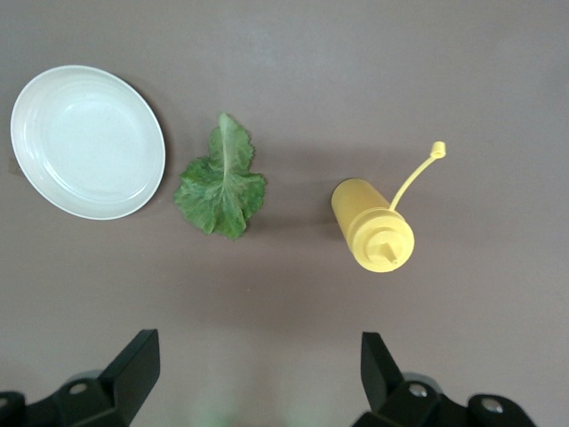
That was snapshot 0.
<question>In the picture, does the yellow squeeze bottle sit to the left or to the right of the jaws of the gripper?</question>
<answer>Right.</answer>
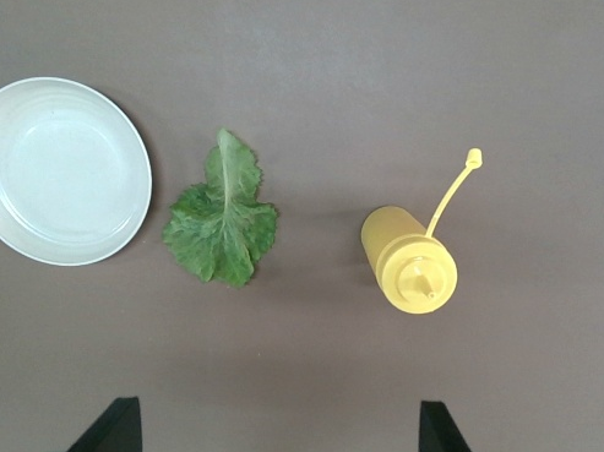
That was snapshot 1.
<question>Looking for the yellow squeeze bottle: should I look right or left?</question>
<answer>Right.</answer>
